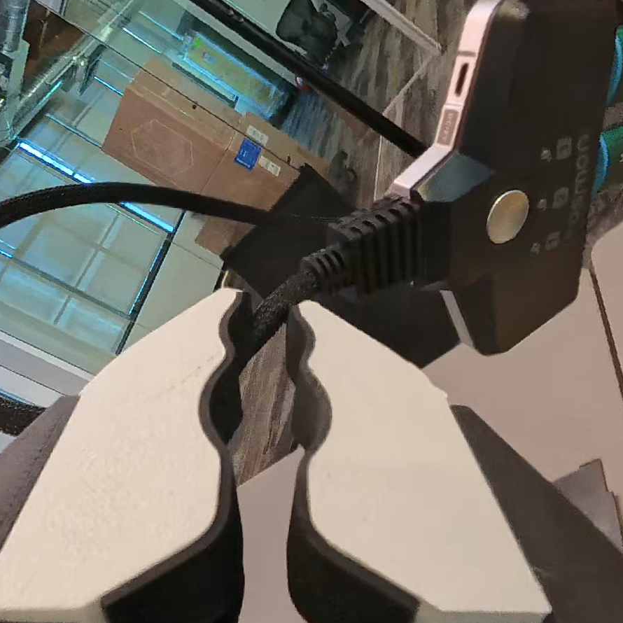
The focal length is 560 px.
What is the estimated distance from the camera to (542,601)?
0.06 meters

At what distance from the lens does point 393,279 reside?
16.0cm

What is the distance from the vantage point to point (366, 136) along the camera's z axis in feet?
14.81

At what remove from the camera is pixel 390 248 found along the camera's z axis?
0.15 m

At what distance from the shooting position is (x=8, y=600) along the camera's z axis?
0.06m

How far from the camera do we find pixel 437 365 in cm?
93.2
